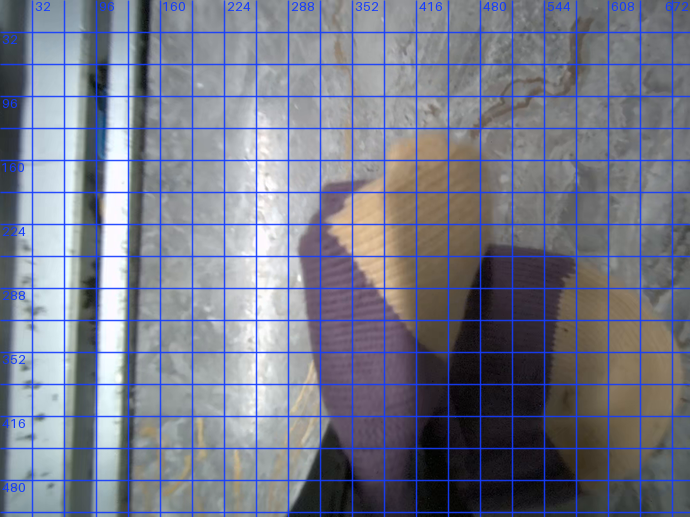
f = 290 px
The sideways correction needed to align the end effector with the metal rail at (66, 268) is 11.1 centimetres to the left.
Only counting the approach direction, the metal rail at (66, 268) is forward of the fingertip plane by 3.1 centimetres.
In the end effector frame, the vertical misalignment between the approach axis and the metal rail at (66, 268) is 3.5 centimetres up.
